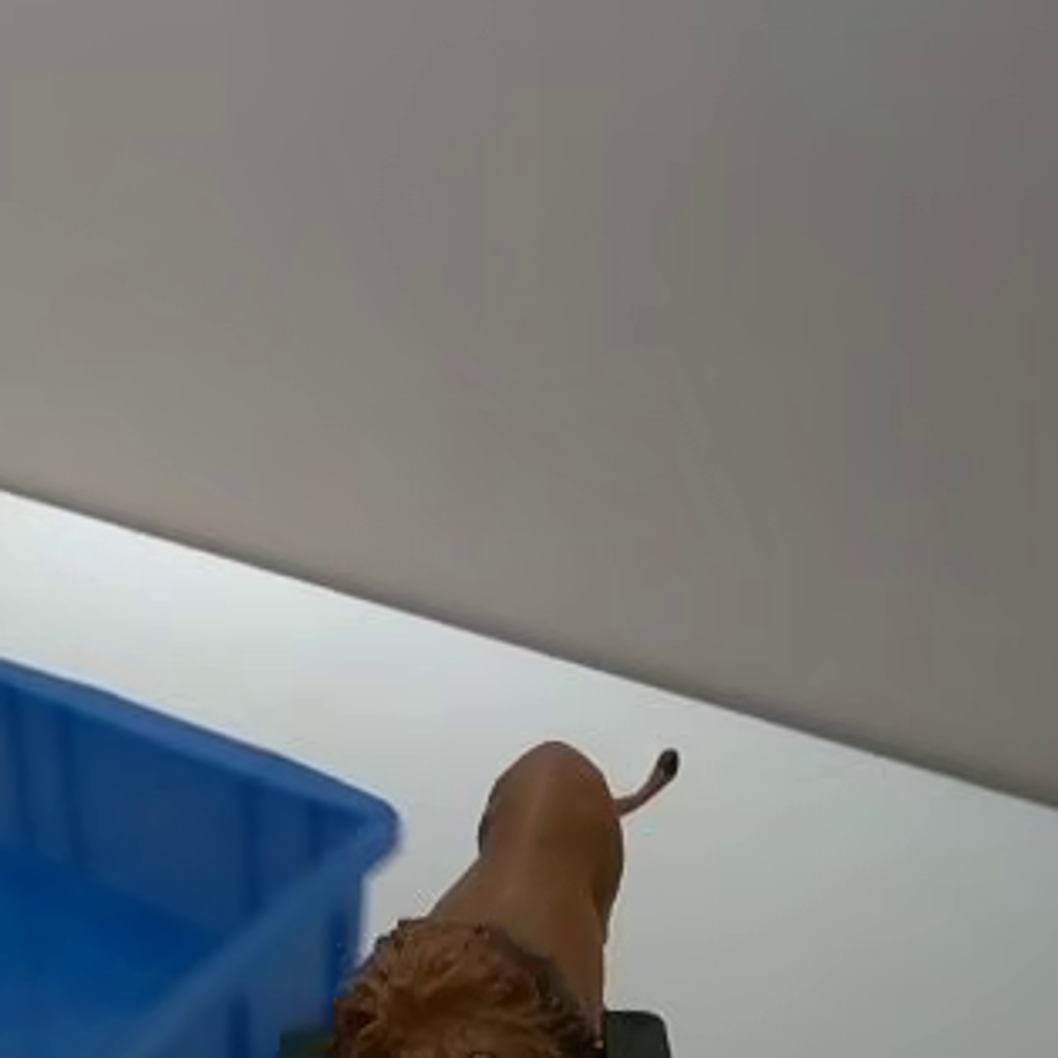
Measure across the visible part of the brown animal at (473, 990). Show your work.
True size ≈ 2.9 cm
Opposite edges: (369, 963), (601, 1023)
Size in pixels = sqrt((601 - 369)^2 + (1023 - 963)^2) = 240 px
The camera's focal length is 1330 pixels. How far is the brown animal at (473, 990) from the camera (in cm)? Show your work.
Depth = focal length * true size / size in pixels = 1330 * 2.9 / 240 = 16.1 cm
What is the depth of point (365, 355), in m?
0.591
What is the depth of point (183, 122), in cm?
58.4
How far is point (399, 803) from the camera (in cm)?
50.5
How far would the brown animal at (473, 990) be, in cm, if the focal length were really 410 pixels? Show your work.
Depth = focal length * true size / size in pixels = 410 * 2.9 / 240 = 5.0 cm
